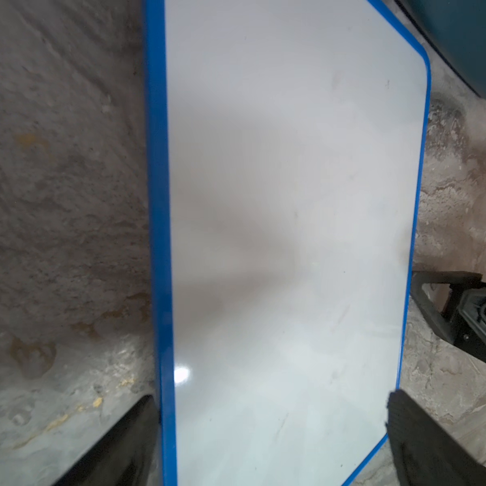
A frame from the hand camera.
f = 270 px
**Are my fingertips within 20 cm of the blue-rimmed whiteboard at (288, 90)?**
Yes.

